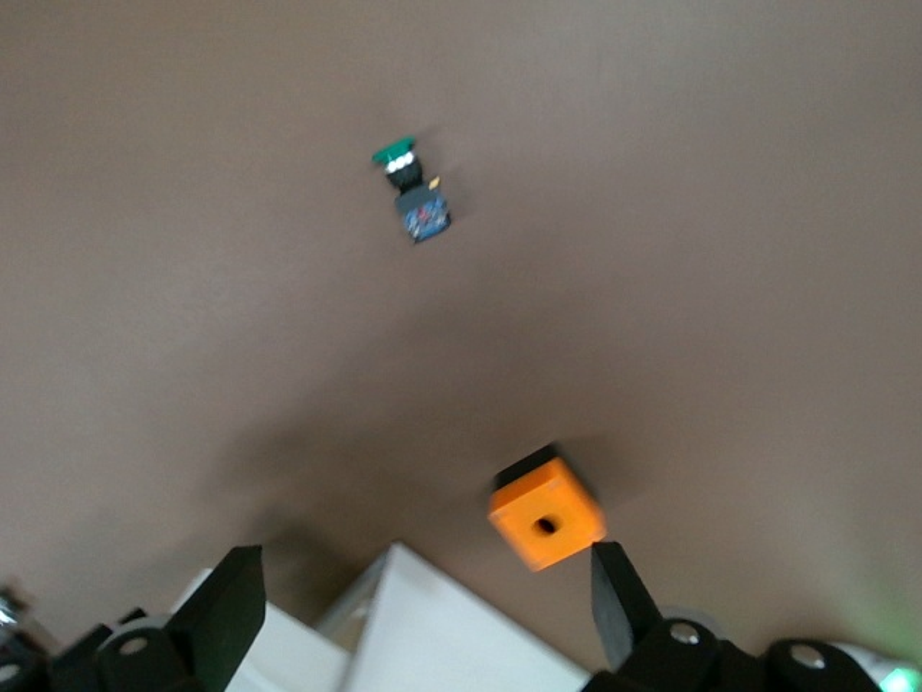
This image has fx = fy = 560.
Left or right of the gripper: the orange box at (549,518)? Right.
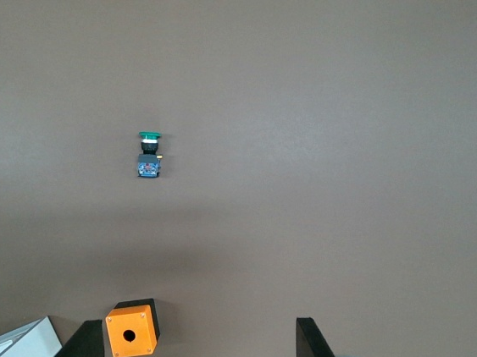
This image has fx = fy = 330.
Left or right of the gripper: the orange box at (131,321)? Left.
